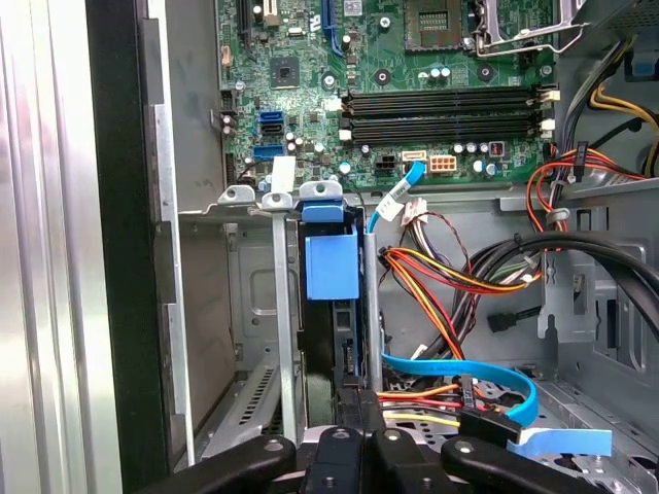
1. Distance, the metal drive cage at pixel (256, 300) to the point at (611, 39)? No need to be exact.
13 inches
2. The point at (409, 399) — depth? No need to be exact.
7 inches
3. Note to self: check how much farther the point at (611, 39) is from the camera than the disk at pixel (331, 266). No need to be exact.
5 inches
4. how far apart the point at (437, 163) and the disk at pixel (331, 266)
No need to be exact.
6 inches
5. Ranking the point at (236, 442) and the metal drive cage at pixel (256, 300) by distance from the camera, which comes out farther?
The metal drive cage at pixel (256, 300)
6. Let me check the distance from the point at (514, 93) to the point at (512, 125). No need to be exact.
1 inch
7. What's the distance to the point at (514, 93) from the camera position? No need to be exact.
12 inches
